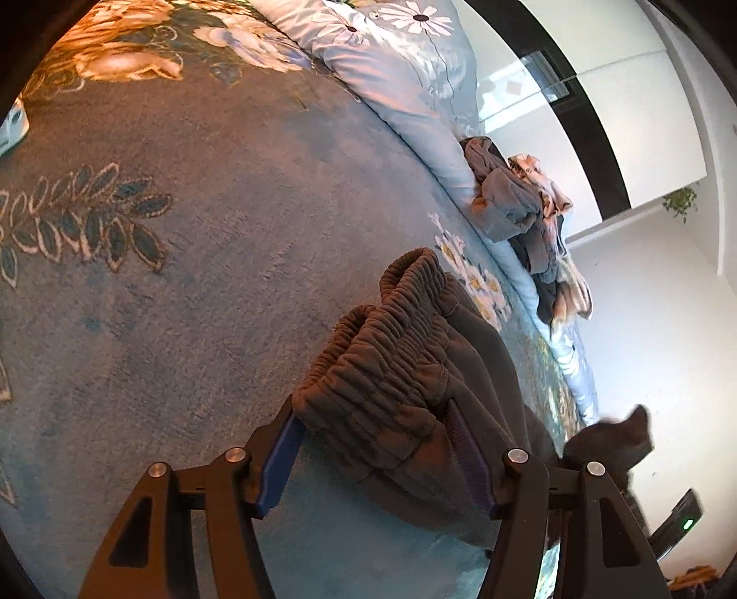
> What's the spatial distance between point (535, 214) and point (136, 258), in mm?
Best guess: 554 mm.
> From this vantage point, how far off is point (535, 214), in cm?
42.9 cm, roughly.
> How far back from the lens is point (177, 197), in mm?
Roughly 110 mm from the viewpoint.
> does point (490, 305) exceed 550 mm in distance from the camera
no
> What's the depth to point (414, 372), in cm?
Estimated at 11.6 cm.
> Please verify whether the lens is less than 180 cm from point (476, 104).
yes
